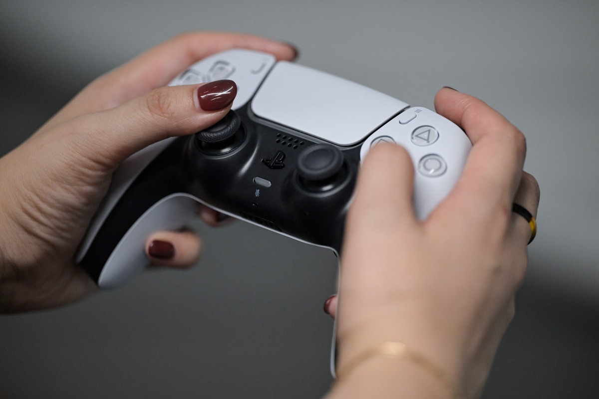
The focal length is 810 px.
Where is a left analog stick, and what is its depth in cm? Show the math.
Location: (221, 135)
Endpoints: (200, 149), (240, 122)
Size in the image = √((240 - 200)² + (149 - 122)²) = 48 px
True size ≈ 2.0 cm
Depth = focal length × true size / size in the image = 810 × 2.0 / 48 = 33.8 cm
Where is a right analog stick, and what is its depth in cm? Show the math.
Location: (320, 165)
Endpoints: (300, 179), (341, 152)
Size in the image = √((341 - 300)² + (179 - 152)²) = 49 px
True size ≈ 1.8 cm
Depth = focal length × true size / size in the image = 810 × 1.8 / 49 = 29.8 cm
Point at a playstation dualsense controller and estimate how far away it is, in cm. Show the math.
Location: (268, 160)
Endpoints: (98, 211), (445, 118)
Size in the image = √((445 - 98)² + (211 - 118)²) = 359 px
True size ≈ 15.1 cm
Depth = focal length × true size / size in the image = 810 × 15.1 / 359 = 34.1 cm
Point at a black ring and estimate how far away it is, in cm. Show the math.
Location: (527, 218)
Endpoints: (514, 202), (535, 236)
Size in the image = √((535 - 514)² + (236 - 202)²) = 40 px
True size ≈ 1.5 cm
Depth = focal length × true size / size in the image = 810 × 1.5 / 40 = 30.4 cm
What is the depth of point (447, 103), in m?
0.333
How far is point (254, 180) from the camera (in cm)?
33.6
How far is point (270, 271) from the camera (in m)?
0.465
